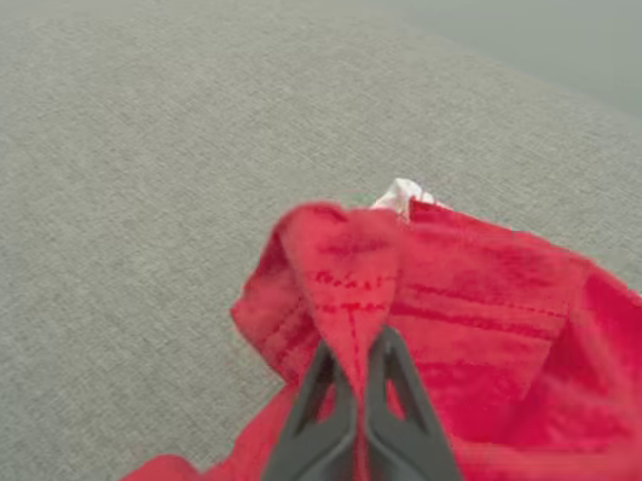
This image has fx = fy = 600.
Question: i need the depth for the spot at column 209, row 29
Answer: ~41.6 centimeters.

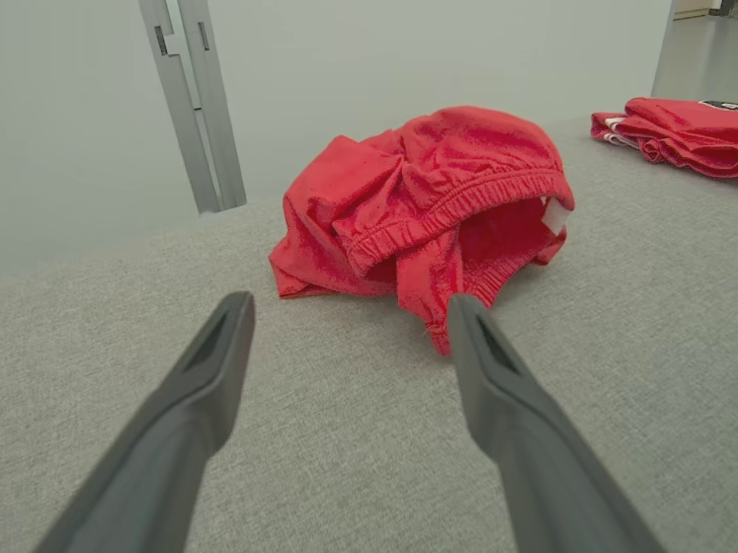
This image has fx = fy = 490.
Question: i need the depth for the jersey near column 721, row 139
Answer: ~42.6 centimeters.

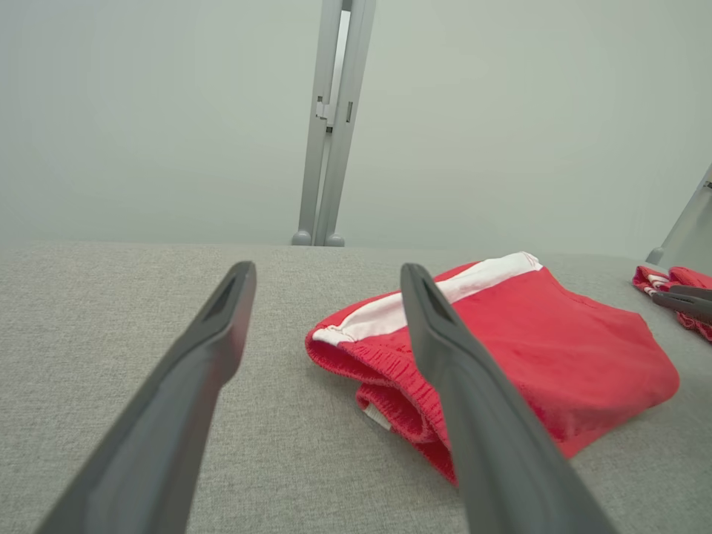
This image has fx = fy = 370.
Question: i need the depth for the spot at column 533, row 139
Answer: ~75.9 centimeters.

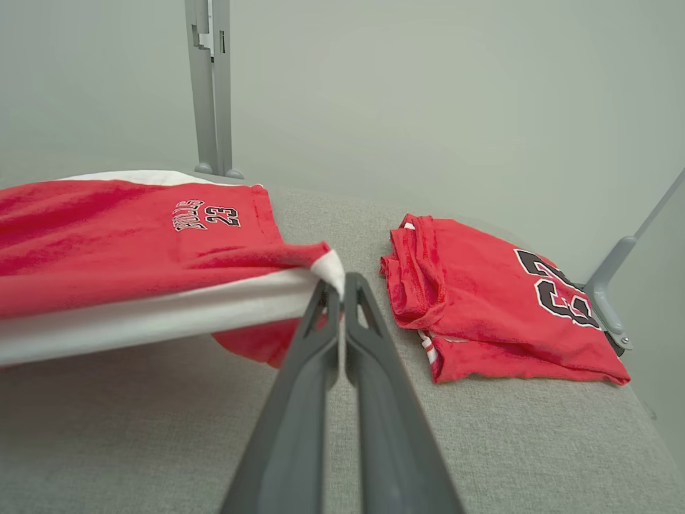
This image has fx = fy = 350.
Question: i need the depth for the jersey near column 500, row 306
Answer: ~31.7 centimeters.

